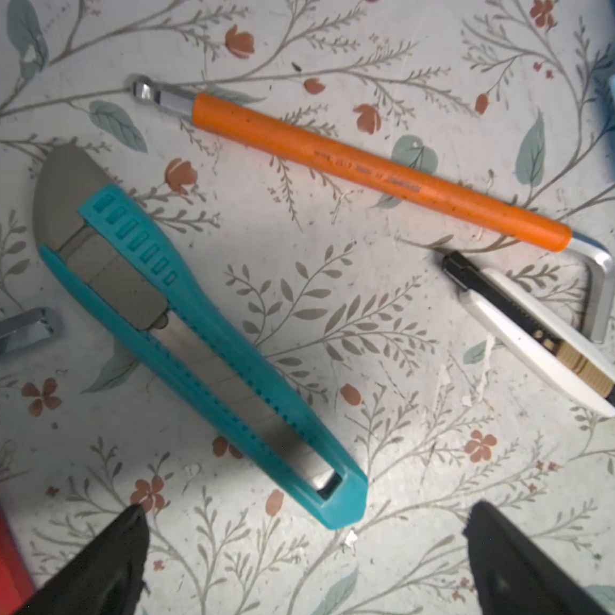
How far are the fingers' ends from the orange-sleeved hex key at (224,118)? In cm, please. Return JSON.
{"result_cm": 12.5}

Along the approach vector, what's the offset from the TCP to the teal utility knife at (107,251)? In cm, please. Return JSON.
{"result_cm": 5.3}

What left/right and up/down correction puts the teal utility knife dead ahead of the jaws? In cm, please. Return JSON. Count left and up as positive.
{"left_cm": 6.4, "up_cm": 5.4}

